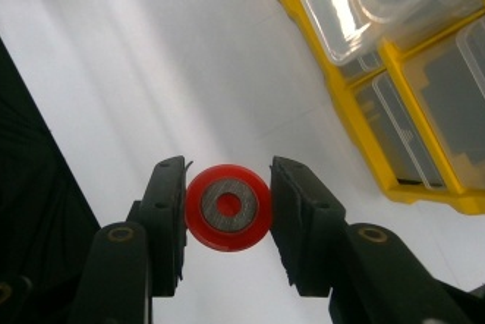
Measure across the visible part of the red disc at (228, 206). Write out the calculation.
Real size ~ 2.5 cm
Edge pixels: (228, 164), (228, 251)
Size in the image = 251 - 164 = 87 px
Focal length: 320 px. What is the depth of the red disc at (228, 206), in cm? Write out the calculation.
Distance = focal length * real size / size in the image = 320 * 2.5 / 87 = 9.2 cm
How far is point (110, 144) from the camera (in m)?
0.38
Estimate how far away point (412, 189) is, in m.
0.32
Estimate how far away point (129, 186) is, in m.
0.38
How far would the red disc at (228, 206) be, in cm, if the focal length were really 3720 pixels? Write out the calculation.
Distance = focal length * real size / size in the image = 3720 * 2.5 / 87 = 106.9 cm
